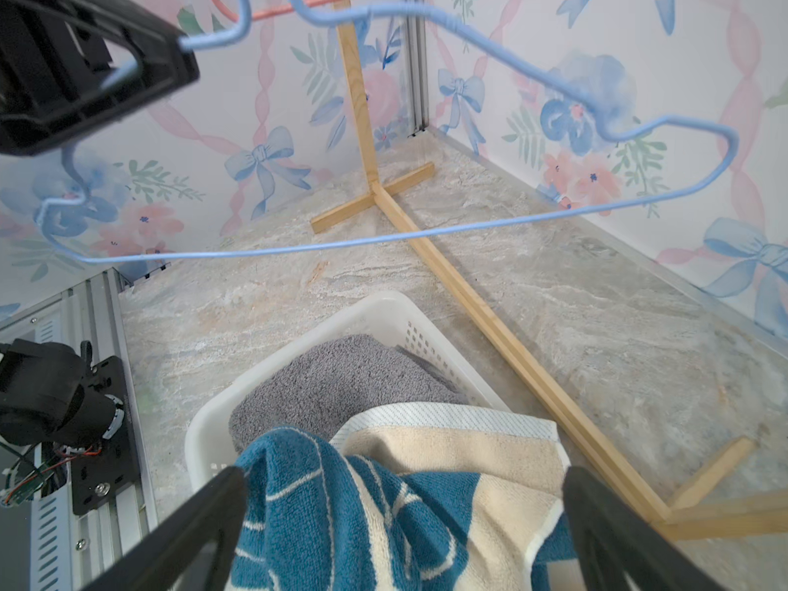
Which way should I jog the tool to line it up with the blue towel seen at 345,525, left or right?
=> Left!
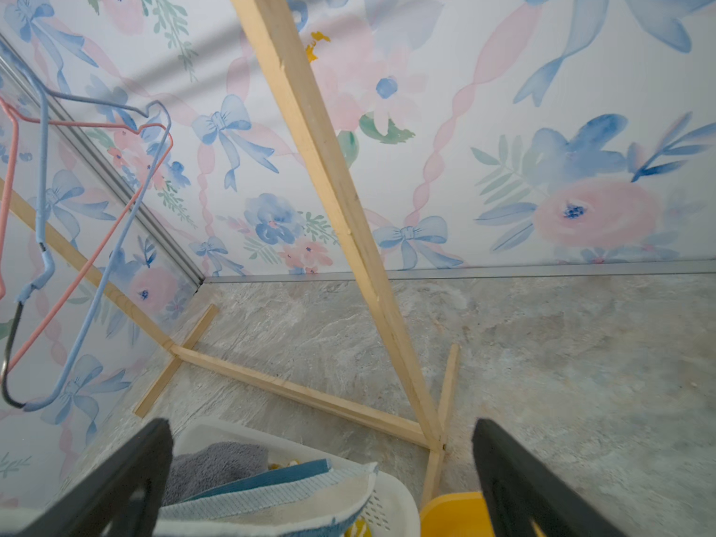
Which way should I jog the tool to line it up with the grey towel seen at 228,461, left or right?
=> Left!
